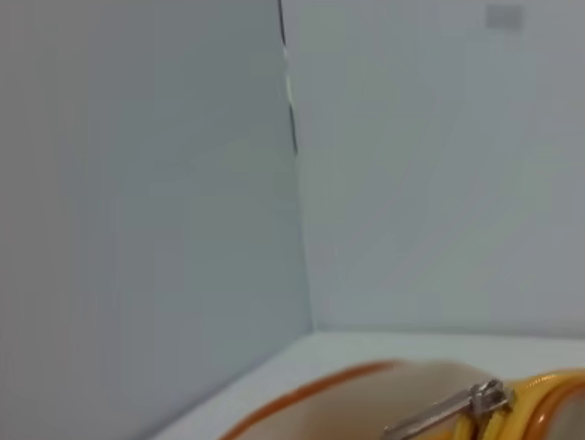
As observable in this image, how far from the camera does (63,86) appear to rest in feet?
2.20

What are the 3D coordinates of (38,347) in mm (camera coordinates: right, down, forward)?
(-180, 91, 642)

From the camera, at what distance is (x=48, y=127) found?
65.7 cm

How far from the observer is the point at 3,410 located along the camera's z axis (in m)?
0.61

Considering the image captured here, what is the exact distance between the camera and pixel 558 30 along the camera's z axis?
82.5 cm

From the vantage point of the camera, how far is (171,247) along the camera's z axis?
783mm

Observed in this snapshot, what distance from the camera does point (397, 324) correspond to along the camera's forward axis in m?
0.95

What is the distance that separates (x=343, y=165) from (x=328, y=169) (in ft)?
0.06

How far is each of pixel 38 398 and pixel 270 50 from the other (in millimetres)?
451

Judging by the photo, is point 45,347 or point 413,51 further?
point 413,51

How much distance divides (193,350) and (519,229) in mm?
327

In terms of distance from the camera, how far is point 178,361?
2.572ft

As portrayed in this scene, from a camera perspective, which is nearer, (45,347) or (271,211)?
(45,347)

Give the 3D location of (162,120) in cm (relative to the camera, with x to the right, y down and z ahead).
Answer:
(-11.2, -8.6, 77.6)

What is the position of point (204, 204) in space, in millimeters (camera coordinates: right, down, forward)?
(-81, -14, 828)

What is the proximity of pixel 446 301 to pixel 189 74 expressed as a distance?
0.34 metres

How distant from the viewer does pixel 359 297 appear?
3.175 feet

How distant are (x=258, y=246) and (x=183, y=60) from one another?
0.21 meters

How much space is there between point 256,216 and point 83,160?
25.3cm

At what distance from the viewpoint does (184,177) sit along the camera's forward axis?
80.2cm
